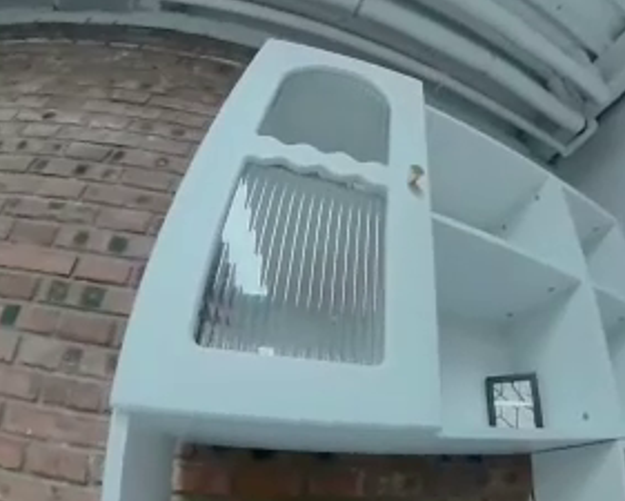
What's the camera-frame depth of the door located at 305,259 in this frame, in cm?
36
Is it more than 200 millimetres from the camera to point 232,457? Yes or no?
Yes
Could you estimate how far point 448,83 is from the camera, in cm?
124
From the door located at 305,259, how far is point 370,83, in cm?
39
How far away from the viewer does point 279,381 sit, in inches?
11
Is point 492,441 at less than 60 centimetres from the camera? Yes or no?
Yes
